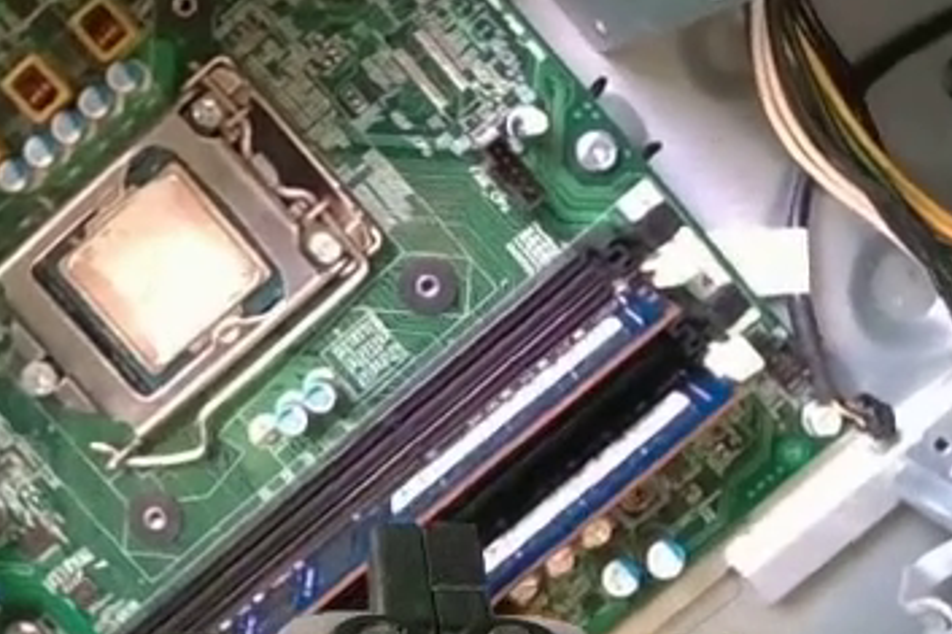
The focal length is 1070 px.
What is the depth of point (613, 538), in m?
0.22
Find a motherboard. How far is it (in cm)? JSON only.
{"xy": [103, 219], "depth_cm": 21.3}
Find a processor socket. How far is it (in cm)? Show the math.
Pixel: (182, 268)
Edges: (65, 376), (306, 149)
Span in pixels = √((306 - 65)² + (376 - 149)²) = 331 px
Physical span ≈ 6.7 cm
Distance = focal length · physical span / span in pixels = 1070 · 6.7 / 331 = 21.7 cm
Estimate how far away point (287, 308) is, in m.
0.21
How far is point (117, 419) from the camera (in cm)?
21.9
